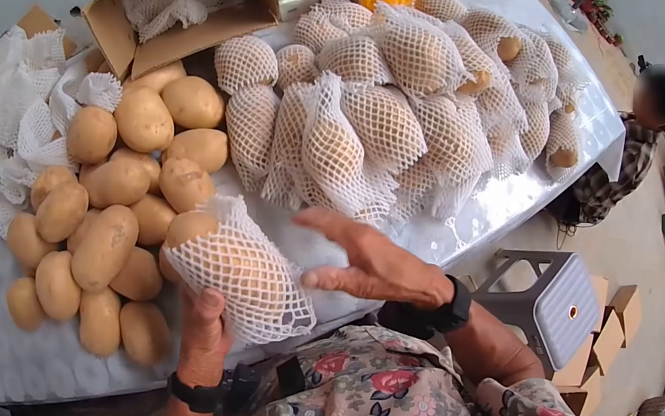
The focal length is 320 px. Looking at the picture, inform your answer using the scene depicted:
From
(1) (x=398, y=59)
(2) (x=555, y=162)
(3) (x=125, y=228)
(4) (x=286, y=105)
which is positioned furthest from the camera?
(2) (x=555, y=162)

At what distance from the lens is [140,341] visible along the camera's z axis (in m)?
0.326

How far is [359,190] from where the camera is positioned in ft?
1.241

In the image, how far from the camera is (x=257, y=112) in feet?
1.355

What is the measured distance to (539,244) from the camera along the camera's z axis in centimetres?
126.2

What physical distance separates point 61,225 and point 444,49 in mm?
530

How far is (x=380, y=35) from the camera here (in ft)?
1.246

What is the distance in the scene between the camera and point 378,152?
1.243 ft

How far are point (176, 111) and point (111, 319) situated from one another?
0.315 m

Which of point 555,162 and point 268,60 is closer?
point 268,60

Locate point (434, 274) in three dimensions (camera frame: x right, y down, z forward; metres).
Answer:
(0.099, 0.064, 0.290)

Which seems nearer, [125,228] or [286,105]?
[125,228]

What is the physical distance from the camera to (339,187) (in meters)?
0.368

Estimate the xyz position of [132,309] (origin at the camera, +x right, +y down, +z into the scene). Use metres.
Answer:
(-0.261, 0.141, 0.344)

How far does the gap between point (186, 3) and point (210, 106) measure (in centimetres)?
20.2

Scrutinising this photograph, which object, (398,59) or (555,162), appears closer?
(398,59)

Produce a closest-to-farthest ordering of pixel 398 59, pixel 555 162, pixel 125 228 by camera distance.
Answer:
1. pixel 125 228
2. pixel 398 59
3. pixel 555 162

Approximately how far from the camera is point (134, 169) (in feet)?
1.088

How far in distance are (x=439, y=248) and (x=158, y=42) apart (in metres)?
0.588

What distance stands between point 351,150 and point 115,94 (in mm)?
334

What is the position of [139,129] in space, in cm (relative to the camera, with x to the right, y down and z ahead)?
(-25.4, -10.4, 35.4)

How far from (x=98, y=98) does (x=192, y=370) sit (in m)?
0.363

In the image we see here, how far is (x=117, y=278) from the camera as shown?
1.113 feet
